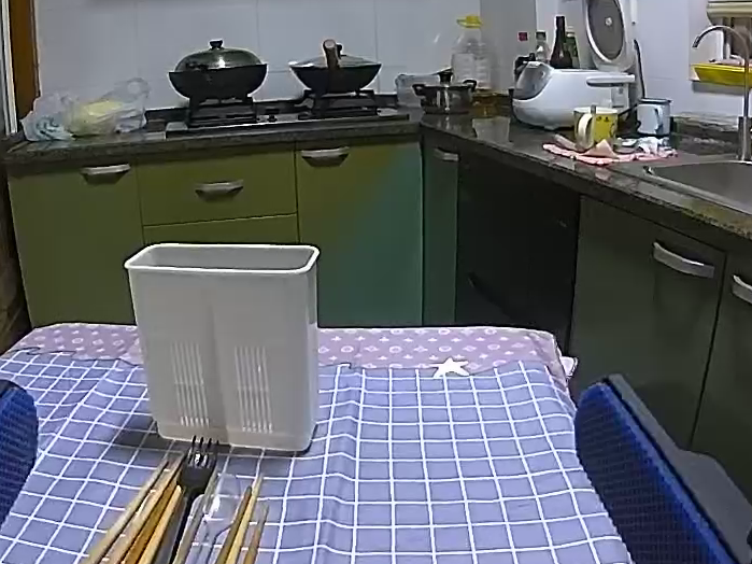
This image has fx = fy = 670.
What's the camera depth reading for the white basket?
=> 49.6 cm.
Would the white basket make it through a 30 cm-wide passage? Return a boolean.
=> True
